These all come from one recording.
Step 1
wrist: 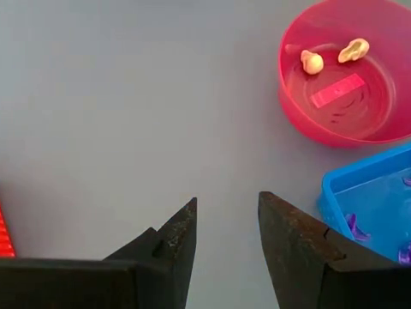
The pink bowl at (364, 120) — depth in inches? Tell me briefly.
About 9.2 in from the camera.
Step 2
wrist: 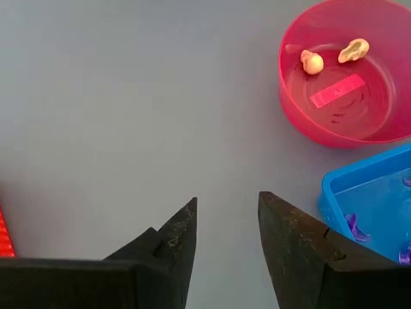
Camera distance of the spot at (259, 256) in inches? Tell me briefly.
8.2 in, roughly.
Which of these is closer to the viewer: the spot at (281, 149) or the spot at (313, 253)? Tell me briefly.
Looks like the spot at (313, 253).
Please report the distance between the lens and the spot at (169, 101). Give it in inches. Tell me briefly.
About 9.6 in.
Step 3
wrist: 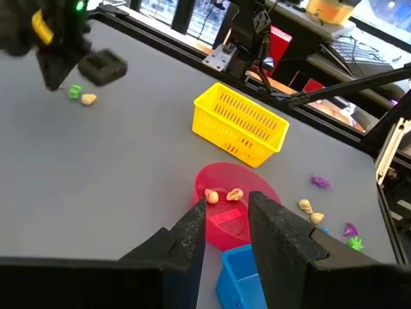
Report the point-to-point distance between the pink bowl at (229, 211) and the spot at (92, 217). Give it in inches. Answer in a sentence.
It comes to 6.8 in.
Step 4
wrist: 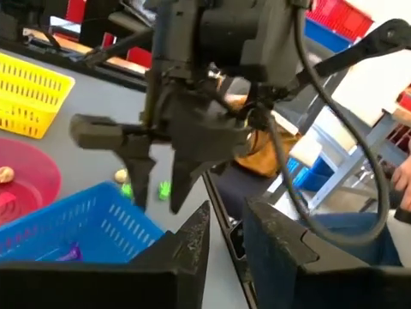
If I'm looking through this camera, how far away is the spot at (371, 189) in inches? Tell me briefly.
Roughly 79.5 in.
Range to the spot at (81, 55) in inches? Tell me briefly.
Close to 23.1 in.
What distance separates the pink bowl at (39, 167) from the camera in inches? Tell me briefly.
Approximately 11.7 in.
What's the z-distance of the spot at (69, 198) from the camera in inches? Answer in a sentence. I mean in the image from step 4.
It's roughly 9.7 in from the lens.
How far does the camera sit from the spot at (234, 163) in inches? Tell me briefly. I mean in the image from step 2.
Roughly 9.0 in.
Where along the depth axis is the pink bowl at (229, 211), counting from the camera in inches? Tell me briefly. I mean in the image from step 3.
Depth: 14.6 in.
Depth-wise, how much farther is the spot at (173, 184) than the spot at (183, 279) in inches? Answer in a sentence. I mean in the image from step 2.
That's about 5.9 in.
